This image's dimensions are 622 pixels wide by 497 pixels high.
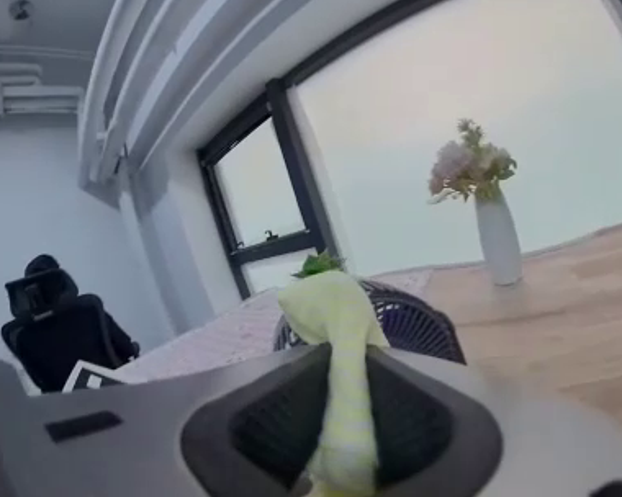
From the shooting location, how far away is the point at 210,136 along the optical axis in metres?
1.690

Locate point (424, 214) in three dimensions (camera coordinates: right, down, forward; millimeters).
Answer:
(502, -144, 1009)

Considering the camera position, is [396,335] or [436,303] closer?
[396,335]

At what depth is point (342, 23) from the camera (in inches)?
33.36

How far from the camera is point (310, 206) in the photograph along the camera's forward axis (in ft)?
4.177

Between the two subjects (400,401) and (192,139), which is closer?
(400,401)

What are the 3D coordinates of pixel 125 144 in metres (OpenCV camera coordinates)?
(-1.605, -0.827, 1.777)

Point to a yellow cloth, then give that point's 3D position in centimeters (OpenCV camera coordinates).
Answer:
(341, 381), at (1.2, 5.8, 10.1)

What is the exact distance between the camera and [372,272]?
127.8cm

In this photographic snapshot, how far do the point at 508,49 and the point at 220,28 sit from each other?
132.1 centimetres

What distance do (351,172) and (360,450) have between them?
120.1 centimetres

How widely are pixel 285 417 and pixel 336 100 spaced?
1.313 meters

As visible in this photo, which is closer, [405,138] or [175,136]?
[405,138]

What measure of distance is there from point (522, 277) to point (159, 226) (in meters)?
2.389

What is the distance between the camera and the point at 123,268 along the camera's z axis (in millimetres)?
2022

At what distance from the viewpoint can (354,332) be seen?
105 millimetres

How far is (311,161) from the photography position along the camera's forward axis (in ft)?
4.192

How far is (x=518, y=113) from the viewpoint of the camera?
0.648m
